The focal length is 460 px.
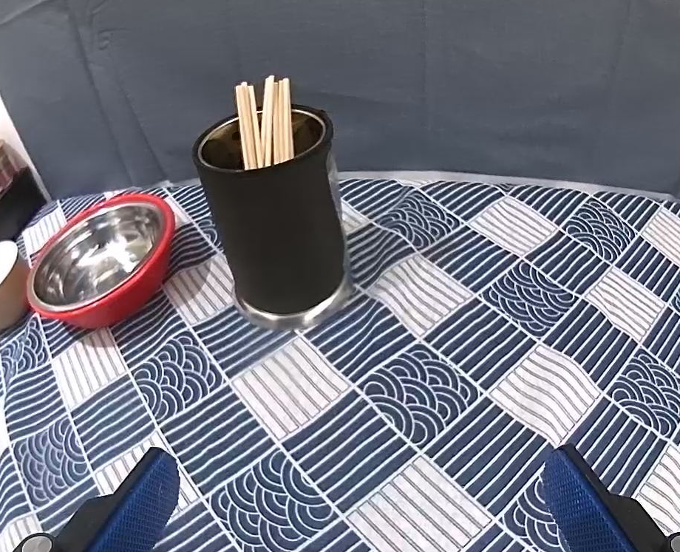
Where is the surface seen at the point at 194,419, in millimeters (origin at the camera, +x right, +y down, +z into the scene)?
(-120, 115, 345)

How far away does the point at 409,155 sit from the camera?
1.717ft

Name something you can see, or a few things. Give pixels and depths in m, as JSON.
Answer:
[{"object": "blue patterned tablecloth", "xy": [504, 364], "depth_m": 0.355}, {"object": "black cylindrical utensil holder", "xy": [282, 231], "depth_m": 0.337}]

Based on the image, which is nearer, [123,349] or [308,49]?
[123,349]

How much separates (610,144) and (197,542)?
1.898 feet

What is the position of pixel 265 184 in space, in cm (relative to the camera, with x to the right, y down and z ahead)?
(-5.1, -6.3, 30.6)

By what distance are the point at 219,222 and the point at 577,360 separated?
1.041ft

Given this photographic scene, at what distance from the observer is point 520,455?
0.30 m

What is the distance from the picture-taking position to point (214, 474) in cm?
31.0

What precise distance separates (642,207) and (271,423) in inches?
19.31

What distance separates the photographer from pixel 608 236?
0.45m

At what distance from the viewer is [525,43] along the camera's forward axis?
1.296 ft

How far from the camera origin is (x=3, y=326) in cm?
42.8

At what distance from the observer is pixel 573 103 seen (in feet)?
1.42

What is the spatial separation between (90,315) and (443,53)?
0.43m

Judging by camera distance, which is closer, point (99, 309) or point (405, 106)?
point (99, 309)

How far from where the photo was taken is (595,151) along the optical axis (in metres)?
0.47

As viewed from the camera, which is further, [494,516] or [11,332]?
[11,332]
